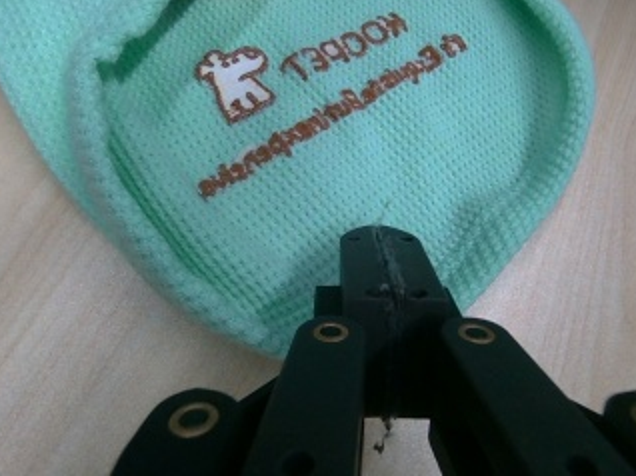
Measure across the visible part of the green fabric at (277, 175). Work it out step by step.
Actual span ≈ 13.6 cm
Edge pixels: (57, 175), (569, 175)
Apparent span = 569 − 57 = 512 px
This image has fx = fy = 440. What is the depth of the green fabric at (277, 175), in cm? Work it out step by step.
Depth = focal length × actual span ÷ apparent span = 440 × 13.6 ÷ 512 = 11.7 cm
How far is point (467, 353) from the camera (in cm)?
6.4
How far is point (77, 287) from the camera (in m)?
0.104
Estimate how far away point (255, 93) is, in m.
0.121
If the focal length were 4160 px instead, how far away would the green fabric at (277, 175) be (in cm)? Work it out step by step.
Depth = focal length × actual span ÷ apparent span = 4160 × 13.6 ÷ 512 = 110.5 cm
